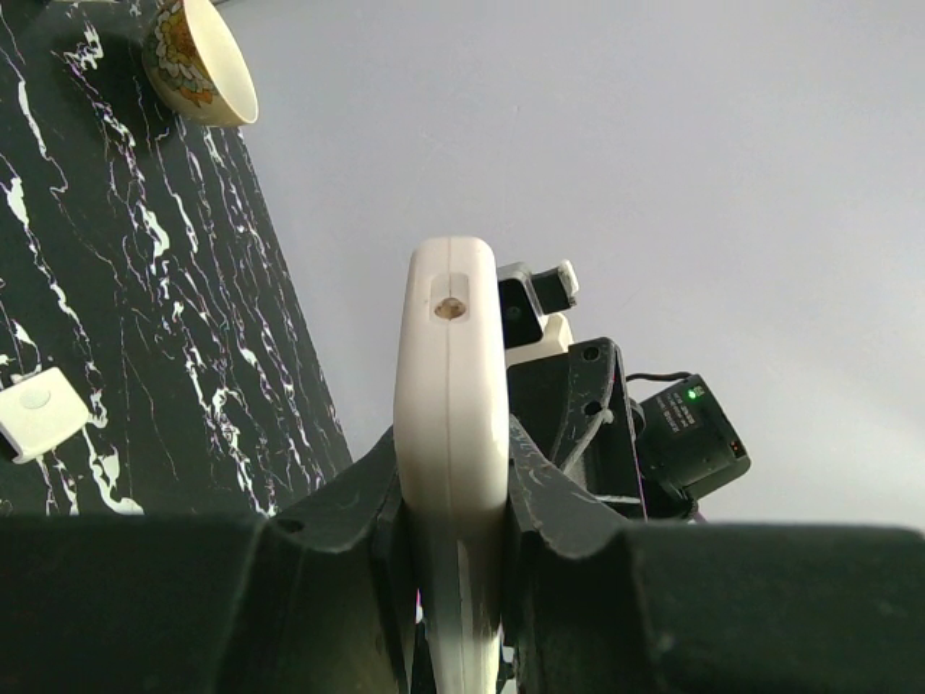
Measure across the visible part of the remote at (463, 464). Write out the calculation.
Actual span: about 1.6 cm
Edge pixels: (398, 464), (508, 464)
Apparent span = 508 - 398 = 110 px
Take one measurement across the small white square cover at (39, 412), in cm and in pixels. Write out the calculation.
Actual span: about 3.6 cm
Edge pixels: (23, 381), (56, 445)
Apparent span = sqrt((56 - 23)^2 + (445 - 381)^2) = 72 px
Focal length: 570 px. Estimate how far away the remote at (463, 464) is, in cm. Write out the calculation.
Depth = focal length * actual span / apparent span = 570 * 1.6 / 110 = 8.3 cm
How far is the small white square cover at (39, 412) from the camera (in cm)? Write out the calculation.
Depth = focal length * actual span / apparent span = 570 * 3.6 / 72 = 28.5 cm
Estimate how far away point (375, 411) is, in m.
0.787
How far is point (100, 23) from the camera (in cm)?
44.2
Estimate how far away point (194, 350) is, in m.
0.442
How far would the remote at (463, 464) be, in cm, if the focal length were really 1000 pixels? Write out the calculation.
Depth = focal length * actual span / apparent span = 1000 * 1.6 / 110 = 14.5 cm
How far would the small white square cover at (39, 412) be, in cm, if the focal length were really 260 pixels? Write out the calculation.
Depth = focal length * actual span / apparent span = 260 * 3.6 / 72 = 13.0 cm
